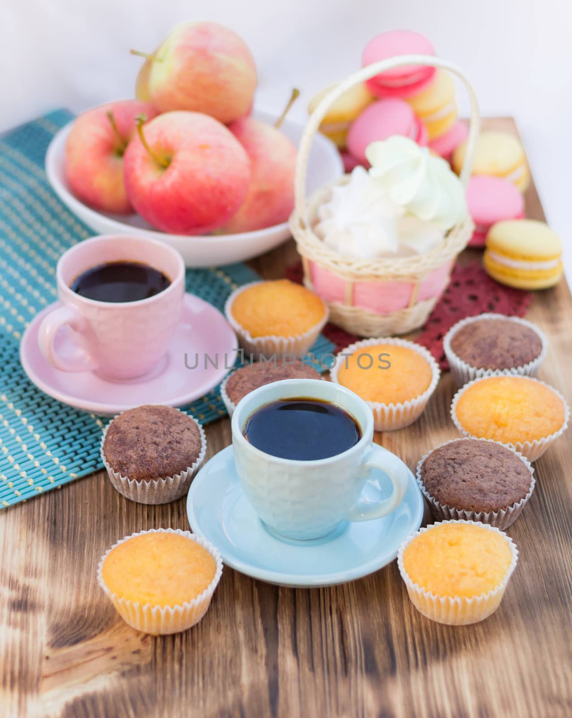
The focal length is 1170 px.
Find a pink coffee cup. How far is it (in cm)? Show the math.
Position in the image: (114, 321)
Edge pixels: (67, 369), (166, 245)
Apparent size = sqrt((166 - 67)^2 + (369 - 245)^2) = 159 px
True size: about 8.8 cm
Distance from the camera = focal length * true size / apparent size = 1170 * 8.8 / 159 = 64.8 cm
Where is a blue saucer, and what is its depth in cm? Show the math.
Position in the image: (289, 556)
Edge pixels: (188, 517), (397, 549)
Apparent size = sqrt((397 - 188)^2 + (549 - 517)^2) = 211 px
True size: about 10.5 cm
Distance from the camera = focal length * true size / apparent size = 1170 * 10.5 / 211 = 58.2 cm
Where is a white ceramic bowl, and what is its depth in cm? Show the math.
Position in the image: (198, 244)
Edge pixels: (74, 212), (343, 173)
Apparent size = sqrt((343 - 74)^2 + (212 - 173)^2) = 272 px
True size: about 17.6 cm
Distance from the camera = focal length * true size / apparent size = 1170 * 17.6 / 272 = 75.7 cm
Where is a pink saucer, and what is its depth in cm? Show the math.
Position in the image: (149, 386)
Edge pixels: (33, 382), (235, 352)
Apparent size = sqrt((235 - 33)^2 + (382 - 352)^2) = 204 px
True size: about 11.8 cm
Distance from the camera = focal length * true size / apparent size = 1170 * 11.8 / 204 = 67.7 cm
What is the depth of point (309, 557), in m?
0.573
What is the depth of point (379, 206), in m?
0.696
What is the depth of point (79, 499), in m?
0.623
